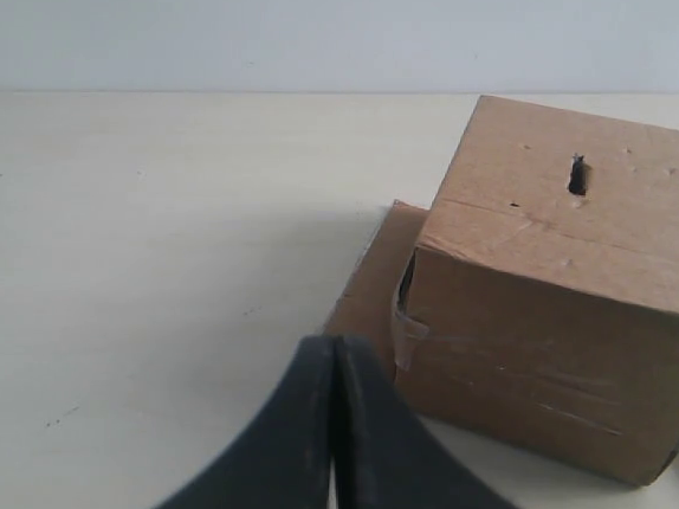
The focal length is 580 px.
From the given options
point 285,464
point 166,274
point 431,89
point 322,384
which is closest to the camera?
point 285,464

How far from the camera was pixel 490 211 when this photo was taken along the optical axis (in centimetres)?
28.0

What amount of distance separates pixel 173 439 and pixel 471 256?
0.177m

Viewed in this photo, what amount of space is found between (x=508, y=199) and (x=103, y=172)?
0.364 metres

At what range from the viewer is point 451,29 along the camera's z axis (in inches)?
24.84

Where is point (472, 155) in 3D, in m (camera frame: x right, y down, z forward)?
(0.075, -0.056, 0.325)

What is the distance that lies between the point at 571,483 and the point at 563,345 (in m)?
0.083

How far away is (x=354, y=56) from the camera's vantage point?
643 mm

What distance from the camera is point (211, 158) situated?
0.533 m

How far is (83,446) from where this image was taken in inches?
11.69

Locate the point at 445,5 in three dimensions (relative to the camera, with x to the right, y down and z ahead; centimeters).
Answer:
(11.3, -26.6, 61.3)

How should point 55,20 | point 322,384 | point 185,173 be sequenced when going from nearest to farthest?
point 322,384, point 185,173, point 55,20

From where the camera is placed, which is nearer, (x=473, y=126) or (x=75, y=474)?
(x=75, y=474)

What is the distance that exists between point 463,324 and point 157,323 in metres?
0.195

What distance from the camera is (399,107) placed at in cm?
64.1

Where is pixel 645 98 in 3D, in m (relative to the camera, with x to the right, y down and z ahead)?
(0.360, -0.184, 0.687)

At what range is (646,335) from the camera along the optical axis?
0.789ft

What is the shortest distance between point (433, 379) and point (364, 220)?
0.191 metres

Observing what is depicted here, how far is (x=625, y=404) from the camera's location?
0.265m

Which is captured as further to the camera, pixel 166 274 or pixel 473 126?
pixel 166 274

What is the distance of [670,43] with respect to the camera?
66.4 cm

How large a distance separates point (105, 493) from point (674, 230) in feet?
0.961

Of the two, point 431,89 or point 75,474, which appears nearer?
point 75,474
